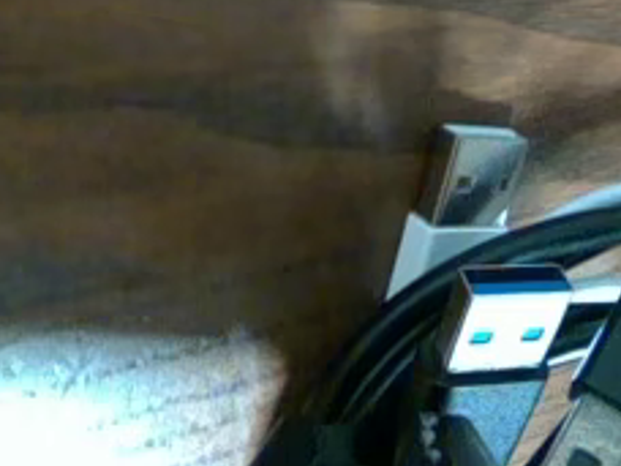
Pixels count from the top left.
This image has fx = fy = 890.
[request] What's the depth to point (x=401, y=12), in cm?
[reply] 9.9 centimeters
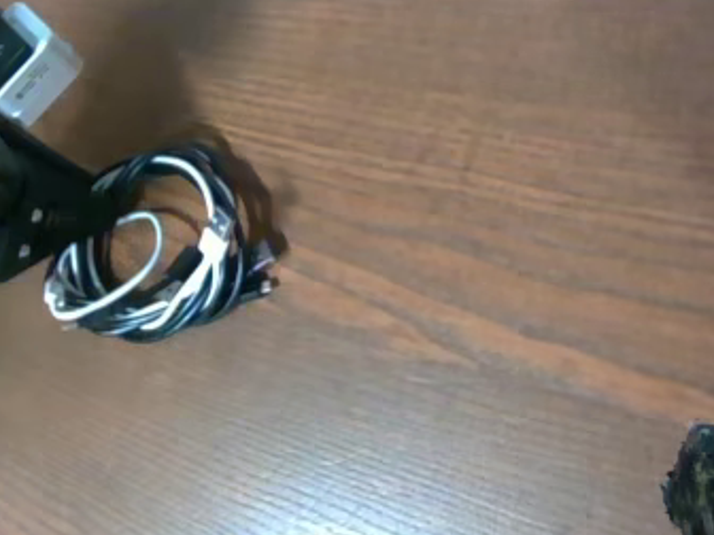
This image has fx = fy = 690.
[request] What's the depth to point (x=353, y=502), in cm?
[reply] 32.9 centimeters
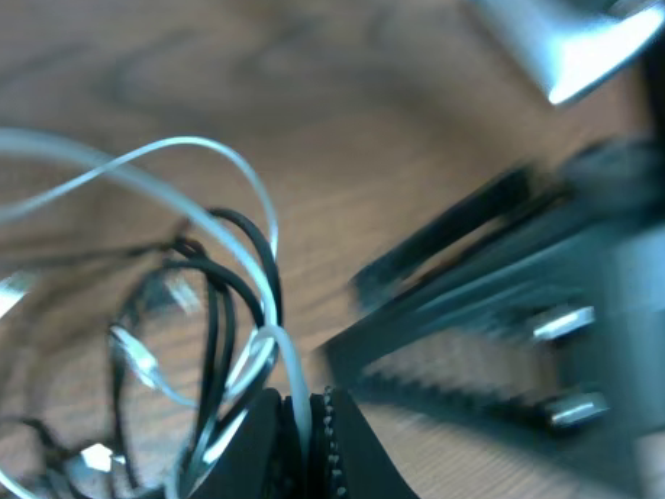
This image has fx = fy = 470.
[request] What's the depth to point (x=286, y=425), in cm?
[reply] 8.0 centimeters
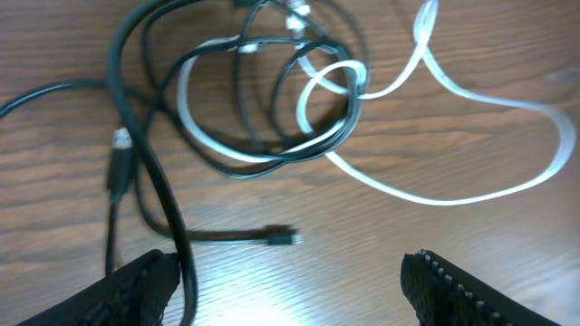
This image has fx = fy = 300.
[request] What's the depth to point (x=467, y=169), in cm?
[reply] 28.2 centimeters
